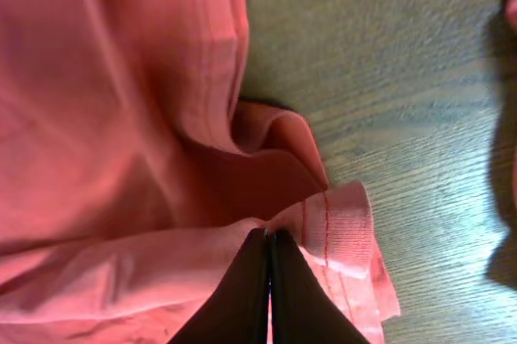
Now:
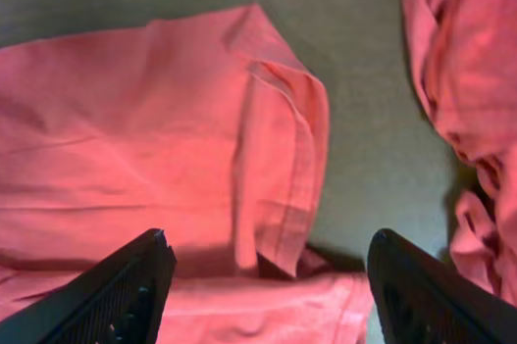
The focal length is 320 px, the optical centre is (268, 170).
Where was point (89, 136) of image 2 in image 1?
out of view
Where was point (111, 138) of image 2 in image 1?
out of view
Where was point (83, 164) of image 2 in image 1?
out of view
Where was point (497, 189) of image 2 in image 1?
out of view
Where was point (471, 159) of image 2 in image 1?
out of view
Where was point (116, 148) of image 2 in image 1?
out of view
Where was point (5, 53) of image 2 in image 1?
out of view
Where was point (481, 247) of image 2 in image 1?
out of view
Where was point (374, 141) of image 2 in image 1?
out of view
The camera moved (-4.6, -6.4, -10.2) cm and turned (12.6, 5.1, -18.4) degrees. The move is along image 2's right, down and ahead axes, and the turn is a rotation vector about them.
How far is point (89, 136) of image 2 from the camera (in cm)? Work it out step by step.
In image 1: out of view, so can't triangulate
Depth by eye ≈ 29.6 cm
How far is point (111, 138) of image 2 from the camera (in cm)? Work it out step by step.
In image 1: out of view, so can't triangulate
Depth by eye ≈ 29.2 cm
